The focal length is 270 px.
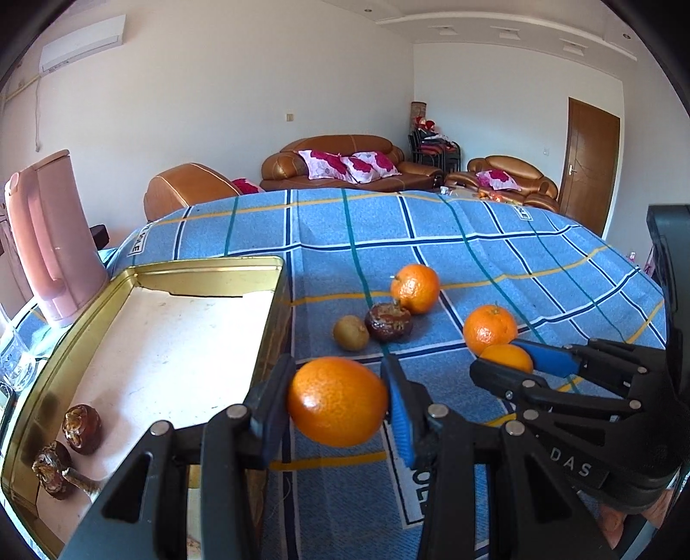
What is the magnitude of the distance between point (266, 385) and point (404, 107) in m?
4.626

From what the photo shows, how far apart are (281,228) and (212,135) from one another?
2330mm

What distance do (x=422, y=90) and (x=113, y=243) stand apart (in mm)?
4757

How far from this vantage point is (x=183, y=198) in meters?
0.978

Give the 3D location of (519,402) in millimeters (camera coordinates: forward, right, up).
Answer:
(94, 86, -51)

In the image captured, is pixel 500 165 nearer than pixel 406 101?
Yes

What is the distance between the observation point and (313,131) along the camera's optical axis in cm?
258.9

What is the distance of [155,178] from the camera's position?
3.646 ft

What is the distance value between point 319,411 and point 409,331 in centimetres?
13.7

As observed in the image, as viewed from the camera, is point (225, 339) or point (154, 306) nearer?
point (225, 339)

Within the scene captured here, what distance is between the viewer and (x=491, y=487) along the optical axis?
5.3cm

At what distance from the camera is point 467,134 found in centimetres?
315.6

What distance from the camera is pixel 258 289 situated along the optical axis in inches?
9.77

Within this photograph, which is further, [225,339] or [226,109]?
[226,109]

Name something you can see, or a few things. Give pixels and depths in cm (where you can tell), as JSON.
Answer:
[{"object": "pink kettle", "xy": [52, 240]}, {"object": "glass", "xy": [15, 362]}, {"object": "gold tin tray", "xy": [208, 267], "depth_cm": 23.4}]

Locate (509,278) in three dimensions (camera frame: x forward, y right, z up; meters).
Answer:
(0.272, 0.209, 0.020)

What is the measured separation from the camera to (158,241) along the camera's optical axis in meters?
0.303

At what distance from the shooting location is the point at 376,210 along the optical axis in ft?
1.082
